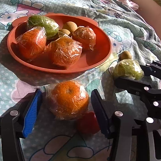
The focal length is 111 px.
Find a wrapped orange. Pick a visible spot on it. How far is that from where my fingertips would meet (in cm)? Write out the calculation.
Where the fingertips would meet: at (65, 94), depth ≈ 13.1 cm
Wrapped orange: at (69, 99), depth ≈ 9.3 cm
Ahead = object depth − fingertip depth = 9.3 − 13.1 = -3.8 cm
Right of the fingertips ≈ 0.4 cm
Down from the fingertips ≈ -0.5 cm
Straight-line distance = √(ahead² + right² + down²) = √((-3.8)² + 0.4² + (-0.5)²) = 3.9 cm
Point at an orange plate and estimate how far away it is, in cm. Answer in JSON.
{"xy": [104, 40], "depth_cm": 17.5}
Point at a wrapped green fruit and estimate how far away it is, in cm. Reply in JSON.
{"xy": [128, 69], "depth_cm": 14.2}
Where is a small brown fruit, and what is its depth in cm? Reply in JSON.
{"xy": [125, 54], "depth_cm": 17.7}
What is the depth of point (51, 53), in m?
0.131
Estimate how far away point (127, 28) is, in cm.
24.6
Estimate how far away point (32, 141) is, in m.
0.087
